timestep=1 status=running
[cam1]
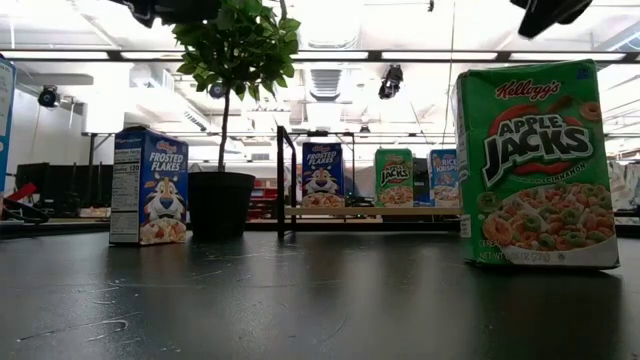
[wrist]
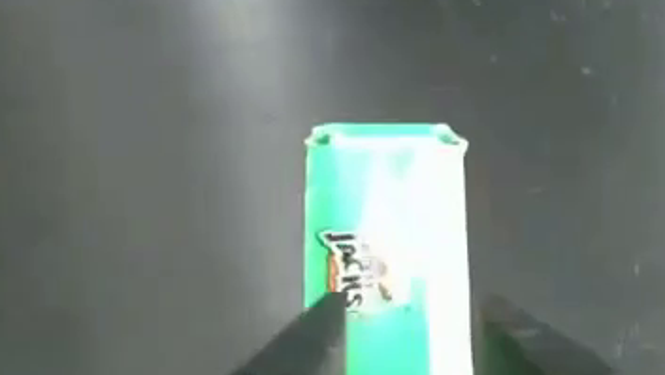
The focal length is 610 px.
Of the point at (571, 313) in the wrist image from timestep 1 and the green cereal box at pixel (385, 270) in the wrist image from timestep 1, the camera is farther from the point at (571, 313) in the wrist image from timestep 1.
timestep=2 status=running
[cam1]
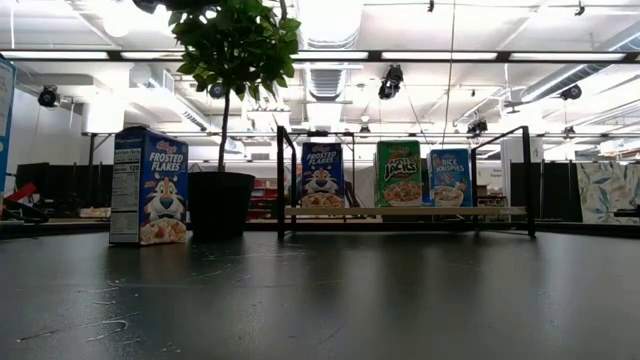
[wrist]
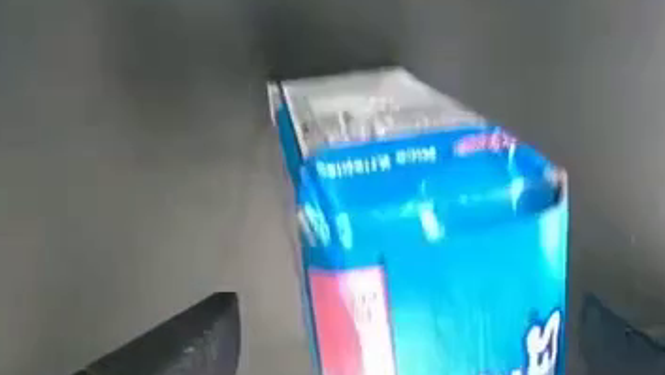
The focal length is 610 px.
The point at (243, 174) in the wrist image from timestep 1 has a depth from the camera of 0.28 meters.
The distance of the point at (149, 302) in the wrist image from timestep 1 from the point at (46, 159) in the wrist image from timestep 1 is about 0.08 meters.
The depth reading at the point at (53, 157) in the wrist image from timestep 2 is 0.20 meters.
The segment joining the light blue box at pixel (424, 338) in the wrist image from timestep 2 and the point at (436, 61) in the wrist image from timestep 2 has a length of 0.13 meters.
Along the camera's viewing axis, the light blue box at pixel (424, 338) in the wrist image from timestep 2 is 0.09 meters out.
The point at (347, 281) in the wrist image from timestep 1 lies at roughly 0.14 meters from the camera.
